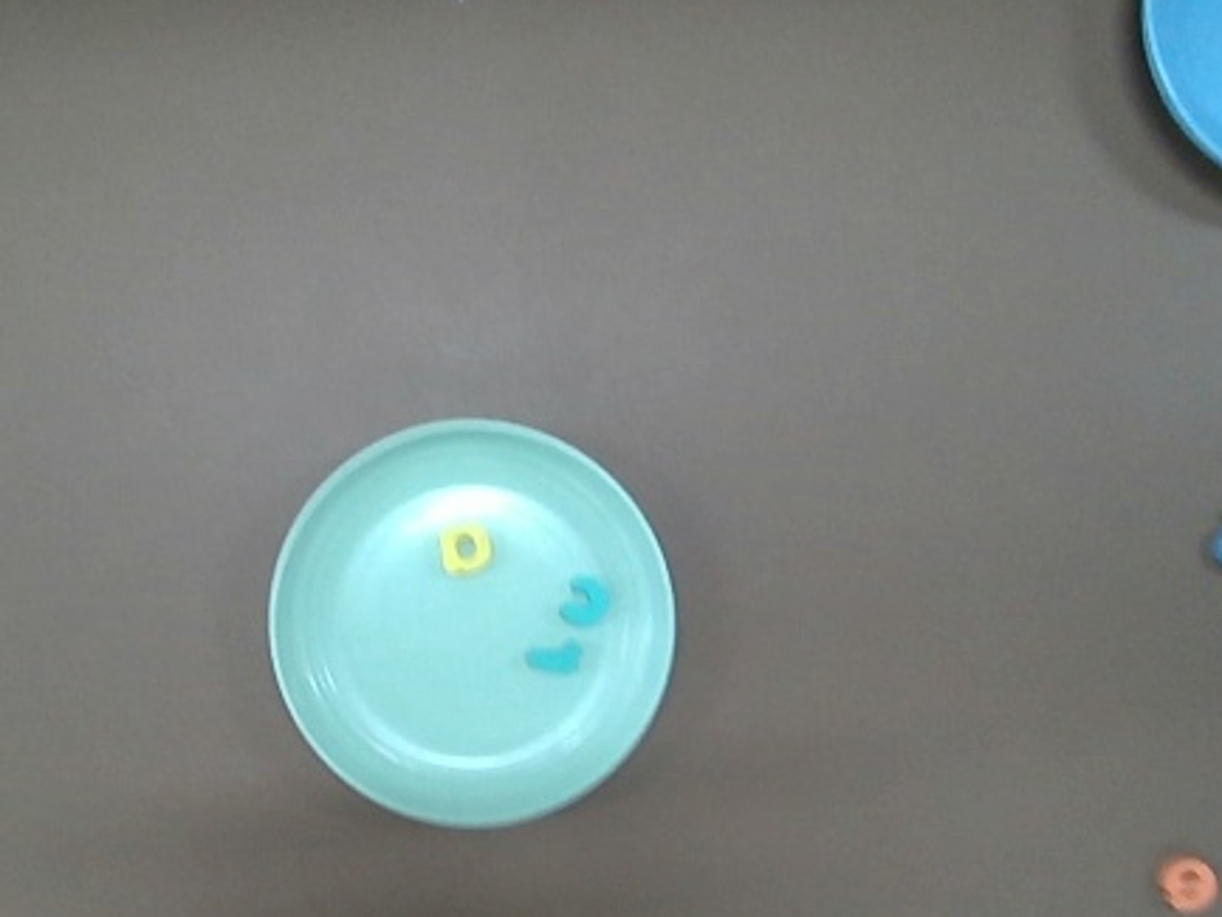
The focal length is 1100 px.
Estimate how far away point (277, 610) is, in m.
0.534
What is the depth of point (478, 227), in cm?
55.3
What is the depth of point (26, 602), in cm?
55.8
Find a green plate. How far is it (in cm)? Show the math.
Position in the image: (472, 610)
Opposite edges: (269, 623), (673, 623)
Apparent size = 673 - 269 = 404 px
Actual size ≈ 19.7 cm
Distance from the camera = focal length · actual size / apparent size = 1100 · 19.7 / 404 = 53.6 cm
